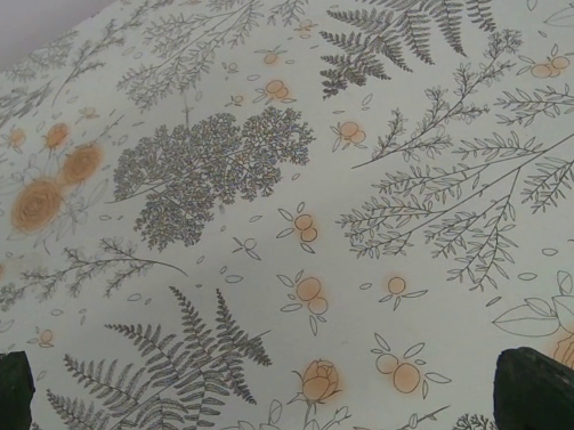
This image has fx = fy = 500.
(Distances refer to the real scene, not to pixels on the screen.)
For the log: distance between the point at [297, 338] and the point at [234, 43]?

20.4 cm

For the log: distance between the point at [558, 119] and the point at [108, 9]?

33.2 cm

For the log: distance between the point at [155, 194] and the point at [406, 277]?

15.5 cm

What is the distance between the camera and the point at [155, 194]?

29.9 cm

